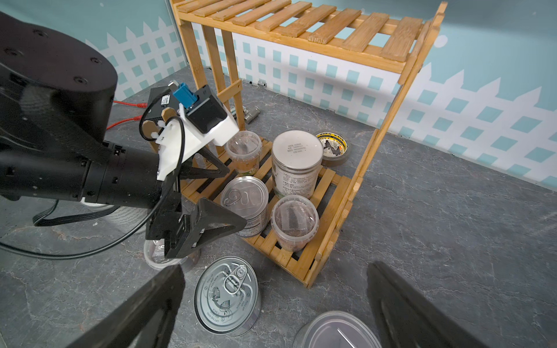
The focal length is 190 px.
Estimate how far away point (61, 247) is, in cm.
34.3
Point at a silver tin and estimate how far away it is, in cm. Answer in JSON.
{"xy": [227, 296], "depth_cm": 22.9}
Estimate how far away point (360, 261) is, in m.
0.329
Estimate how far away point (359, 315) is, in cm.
28.4
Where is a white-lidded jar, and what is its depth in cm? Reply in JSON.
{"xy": [294, 218], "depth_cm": 28.9}
